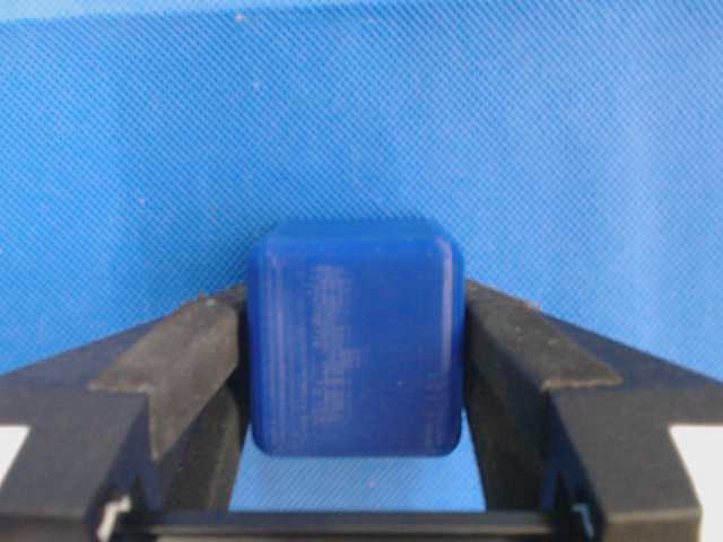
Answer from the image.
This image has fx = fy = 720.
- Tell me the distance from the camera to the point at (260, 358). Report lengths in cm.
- 12.5 cm.
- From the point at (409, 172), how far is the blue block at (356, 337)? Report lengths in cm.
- 5.3 cm.
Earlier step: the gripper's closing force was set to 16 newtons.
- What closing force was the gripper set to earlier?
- 16 newtons
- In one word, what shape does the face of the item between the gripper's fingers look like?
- square
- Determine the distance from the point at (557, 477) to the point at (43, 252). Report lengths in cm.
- 12.5 cm.
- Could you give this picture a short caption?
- A blue block sits between dark gripper fingers above a blue textured surface.
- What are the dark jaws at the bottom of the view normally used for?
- gripping and holding objects
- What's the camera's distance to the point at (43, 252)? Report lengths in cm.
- 16.5 cm.
